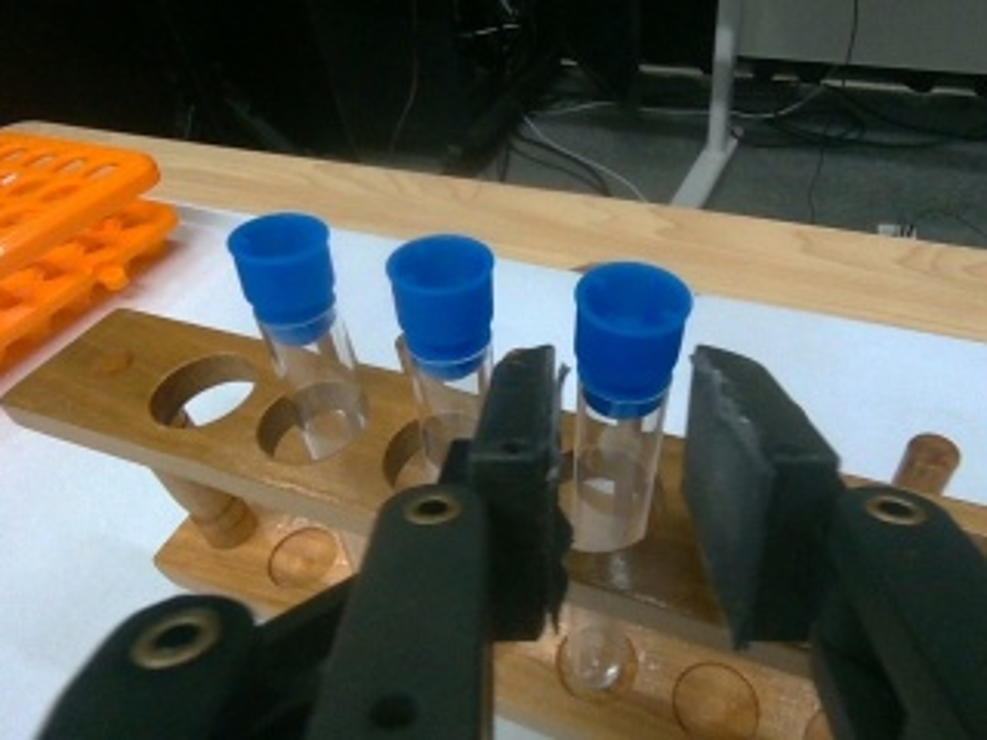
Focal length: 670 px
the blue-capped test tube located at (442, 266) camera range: 10.5 centimeters
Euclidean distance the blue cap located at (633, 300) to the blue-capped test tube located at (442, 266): 3.7 centimeters
